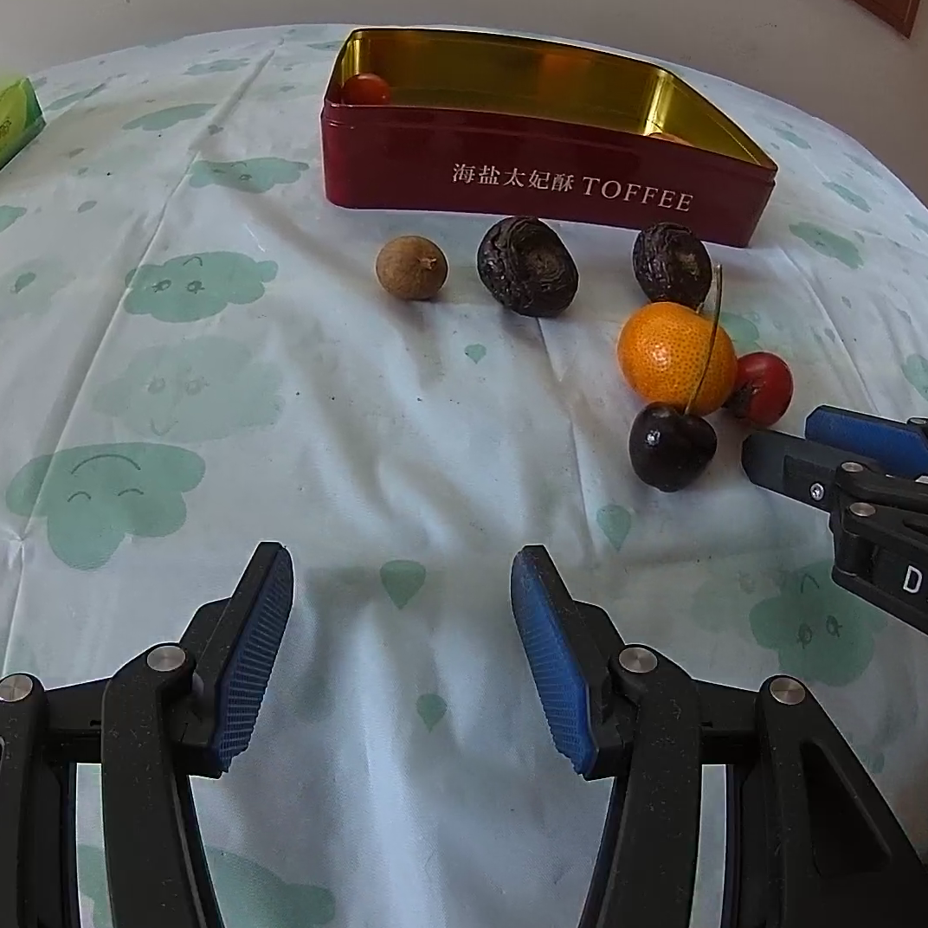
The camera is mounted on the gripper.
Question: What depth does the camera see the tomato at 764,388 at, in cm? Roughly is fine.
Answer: Approximately 15 centimeters

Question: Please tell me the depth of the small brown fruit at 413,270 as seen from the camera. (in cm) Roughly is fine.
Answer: Approximately 18 centimeters

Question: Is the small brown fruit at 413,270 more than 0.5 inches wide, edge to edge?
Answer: Yes

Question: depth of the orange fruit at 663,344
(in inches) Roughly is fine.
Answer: Approximately 6 inches

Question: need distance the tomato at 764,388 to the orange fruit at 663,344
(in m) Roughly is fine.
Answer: Approximately 0.05 meters

